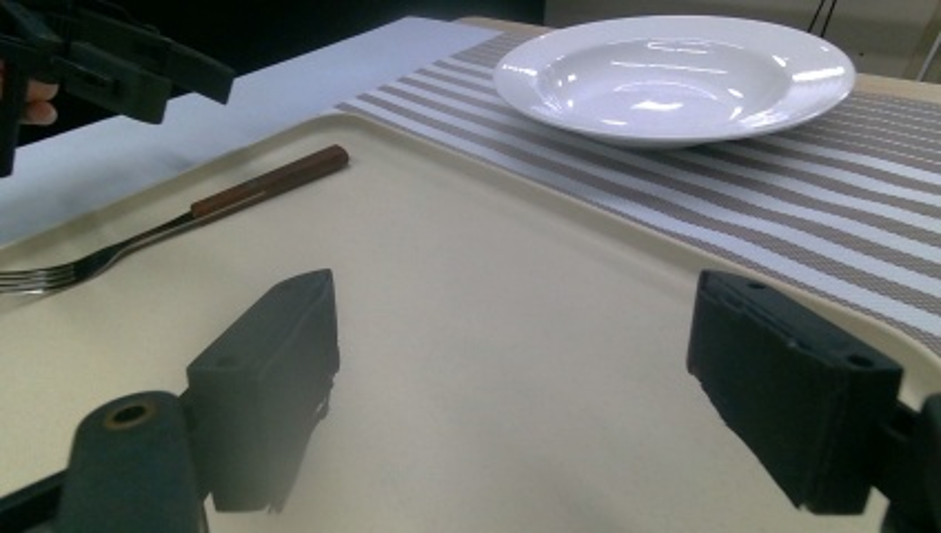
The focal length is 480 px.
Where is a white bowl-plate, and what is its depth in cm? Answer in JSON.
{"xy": [649, 83], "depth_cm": 34.6}
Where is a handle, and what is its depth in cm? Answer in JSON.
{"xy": [325, 161], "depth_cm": 30.2}
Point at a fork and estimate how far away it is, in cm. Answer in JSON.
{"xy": [54, 278], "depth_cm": 24.8}
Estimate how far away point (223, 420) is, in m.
0.064
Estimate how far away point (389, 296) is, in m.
0.216
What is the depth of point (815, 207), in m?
0.233
